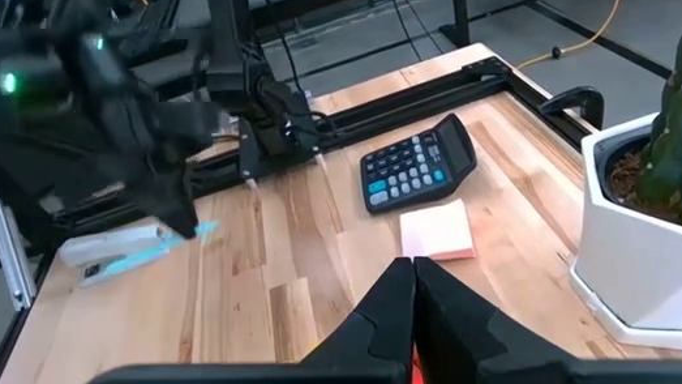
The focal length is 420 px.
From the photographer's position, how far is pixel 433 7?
3365mm

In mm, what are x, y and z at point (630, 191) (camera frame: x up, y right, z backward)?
(1, 219, -299)

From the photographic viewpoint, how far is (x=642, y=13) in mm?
2462

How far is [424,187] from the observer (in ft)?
1.674

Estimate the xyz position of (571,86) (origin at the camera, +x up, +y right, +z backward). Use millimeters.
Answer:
(547, 1201, -2097)

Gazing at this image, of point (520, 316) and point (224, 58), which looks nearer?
point (520, 316)

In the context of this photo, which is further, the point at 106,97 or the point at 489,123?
the point at 489,123

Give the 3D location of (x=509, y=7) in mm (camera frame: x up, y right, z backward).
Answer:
(1369, 1250, -3041)

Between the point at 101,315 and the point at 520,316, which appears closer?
the point at 520,316

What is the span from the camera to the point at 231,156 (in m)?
0.693

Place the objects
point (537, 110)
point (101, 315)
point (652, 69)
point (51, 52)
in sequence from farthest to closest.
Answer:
1. point (652, 69)
2. point (537, 110)
3. point (101, 315)
4. point (51, 52)

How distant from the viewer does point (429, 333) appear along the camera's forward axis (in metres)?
0.080

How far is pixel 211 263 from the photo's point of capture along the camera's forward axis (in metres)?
0.550

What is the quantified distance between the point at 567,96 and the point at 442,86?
204mm

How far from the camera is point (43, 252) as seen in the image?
0.667m

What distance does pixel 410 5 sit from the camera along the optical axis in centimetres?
336.1

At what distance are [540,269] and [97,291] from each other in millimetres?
544

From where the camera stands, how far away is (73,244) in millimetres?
561

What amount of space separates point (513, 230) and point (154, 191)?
360 mm

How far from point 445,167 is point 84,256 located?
1.556ft

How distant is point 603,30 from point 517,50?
0.521 metres

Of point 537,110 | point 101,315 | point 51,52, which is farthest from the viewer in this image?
point 537,110

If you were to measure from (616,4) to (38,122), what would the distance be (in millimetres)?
3308
